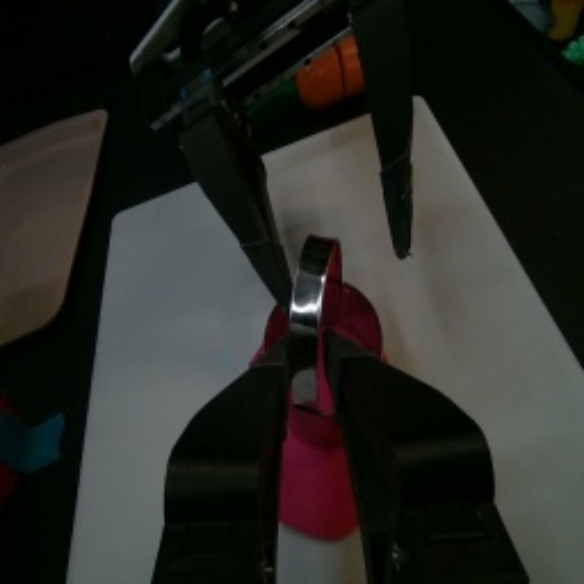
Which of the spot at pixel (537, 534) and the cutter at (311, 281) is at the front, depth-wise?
cutter at (311, 281)
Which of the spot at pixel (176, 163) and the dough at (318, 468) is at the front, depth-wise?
dough at (318, 468)
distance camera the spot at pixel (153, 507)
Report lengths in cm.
18.7
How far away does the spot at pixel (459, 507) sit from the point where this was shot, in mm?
71
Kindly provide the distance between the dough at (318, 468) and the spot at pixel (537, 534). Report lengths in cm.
9.6
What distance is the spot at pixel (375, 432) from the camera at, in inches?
3.3
